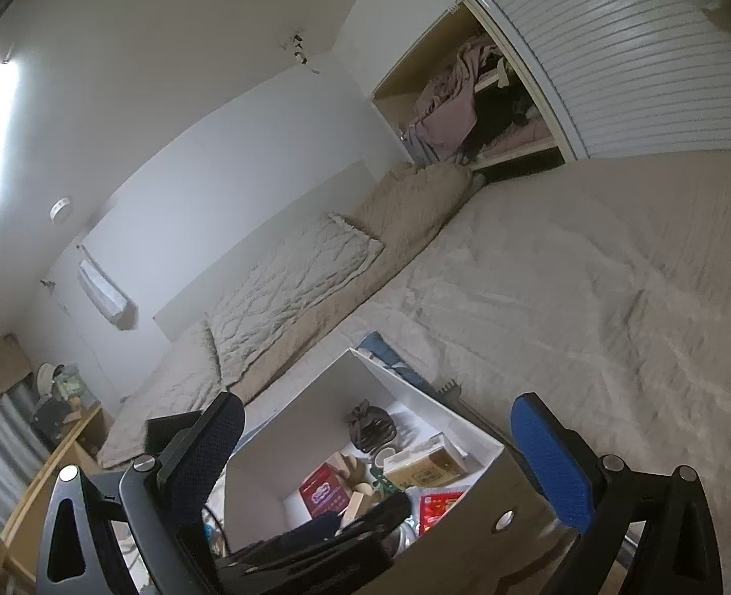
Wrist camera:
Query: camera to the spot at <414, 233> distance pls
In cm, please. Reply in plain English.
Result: The distance from the camera to the spot at <414, 233> is 104.1 cm.
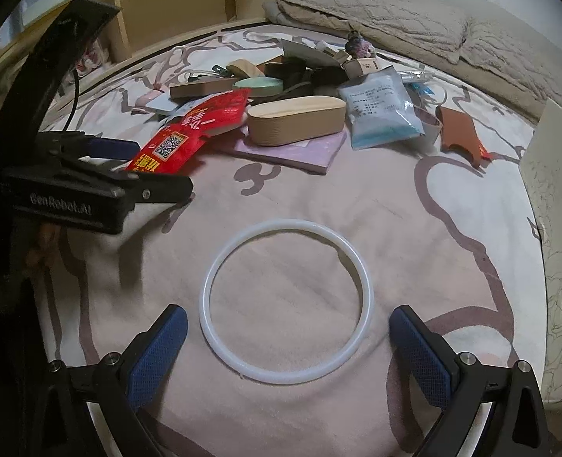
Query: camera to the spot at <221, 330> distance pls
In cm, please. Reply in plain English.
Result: The distance from the camera to the spot at <221, 330> is 9.7 cm.
